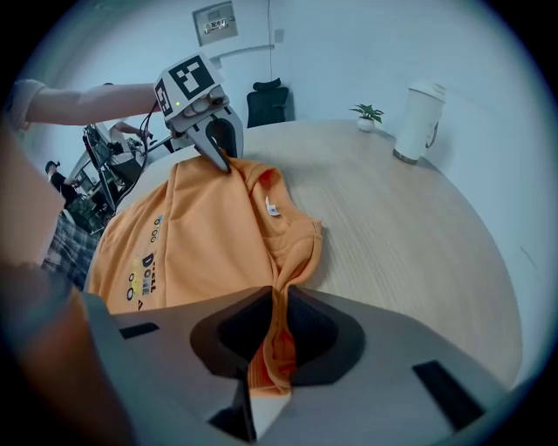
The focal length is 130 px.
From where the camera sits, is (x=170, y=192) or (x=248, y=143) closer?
(x=170, y=192)

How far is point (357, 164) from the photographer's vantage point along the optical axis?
0.232 m

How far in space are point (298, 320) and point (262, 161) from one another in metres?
0.276

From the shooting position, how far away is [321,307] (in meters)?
0.069

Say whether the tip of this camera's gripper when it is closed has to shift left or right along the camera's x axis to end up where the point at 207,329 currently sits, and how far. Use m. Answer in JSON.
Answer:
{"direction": "left", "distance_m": 0.025}

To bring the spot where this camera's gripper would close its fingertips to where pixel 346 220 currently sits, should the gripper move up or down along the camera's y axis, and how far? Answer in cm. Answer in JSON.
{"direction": "up", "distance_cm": 5.5}

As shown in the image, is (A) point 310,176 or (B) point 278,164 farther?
(B) point 278,164

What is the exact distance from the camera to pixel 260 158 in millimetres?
274

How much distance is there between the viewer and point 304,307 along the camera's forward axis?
0.254 feet

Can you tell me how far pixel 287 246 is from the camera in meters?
0.132

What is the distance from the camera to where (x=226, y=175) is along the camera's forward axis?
216 millimetres

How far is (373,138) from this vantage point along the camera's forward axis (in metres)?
0.314

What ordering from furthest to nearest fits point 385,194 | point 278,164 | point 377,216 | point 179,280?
point 278,164 → point 385,194 → point 377,216 → point 179,280

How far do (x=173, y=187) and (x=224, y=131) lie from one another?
0.446 ft

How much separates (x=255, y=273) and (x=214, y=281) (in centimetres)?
4.6

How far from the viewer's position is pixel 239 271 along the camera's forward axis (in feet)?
0.416

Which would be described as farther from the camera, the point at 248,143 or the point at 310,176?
the point at 248,143

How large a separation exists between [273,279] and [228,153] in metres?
0.230

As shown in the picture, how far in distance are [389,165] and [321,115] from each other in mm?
868

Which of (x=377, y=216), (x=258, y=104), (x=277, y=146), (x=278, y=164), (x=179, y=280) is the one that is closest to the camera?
(x=179, y=280)

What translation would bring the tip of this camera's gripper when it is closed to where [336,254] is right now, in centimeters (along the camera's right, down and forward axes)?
(6.7, -1.9, 2.7)

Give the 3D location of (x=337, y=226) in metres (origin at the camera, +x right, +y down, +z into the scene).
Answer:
(0.071, 0.004, 0.154)

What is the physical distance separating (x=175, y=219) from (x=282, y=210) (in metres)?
0.153

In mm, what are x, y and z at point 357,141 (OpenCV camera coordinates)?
(215, -225, 300)

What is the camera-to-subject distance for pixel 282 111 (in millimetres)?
973

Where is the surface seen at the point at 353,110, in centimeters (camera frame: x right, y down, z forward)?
(24.1, -36.8, 32.0)

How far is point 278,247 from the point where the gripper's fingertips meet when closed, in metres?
0.040
